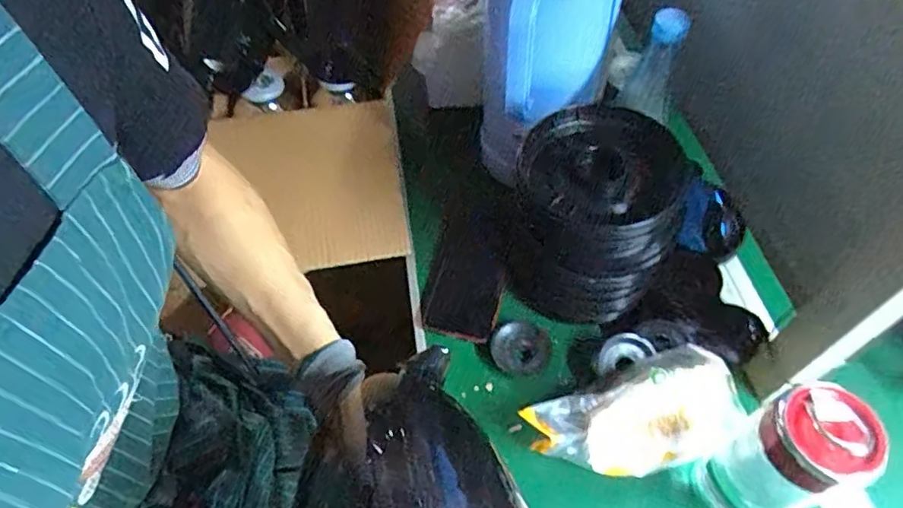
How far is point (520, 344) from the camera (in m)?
0.56
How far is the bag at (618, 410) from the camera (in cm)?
50.2
